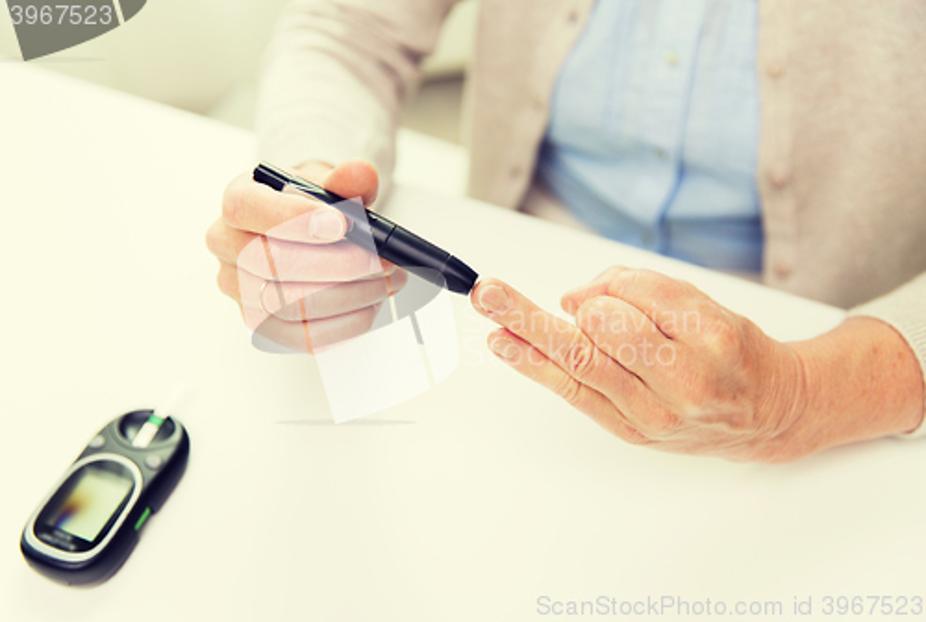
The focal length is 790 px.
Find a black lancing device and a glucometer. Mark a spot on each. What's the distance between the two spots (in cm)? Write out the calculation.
Black lancing device: at (380, 234), depth ~ 31.7 cm
Glucometer: at (106, 498), depth ~ 30.9 cm
Difference in the image plane ~ 15.0 cm
Depth difference = 31.7 - 30.9 = 0.8 cm
Distance = sqrt(difference in the image plane**2 + depth difference**2) = sqrt(15.0**2 + 0.8**2) = 15.0 cm
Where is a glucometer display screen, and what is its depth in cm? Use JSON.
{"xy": [89, 500], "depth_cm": 30.8}
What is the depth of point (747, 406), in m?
0.32
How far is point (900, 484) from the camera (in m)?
0.35
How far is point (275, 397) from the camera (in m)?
0.36
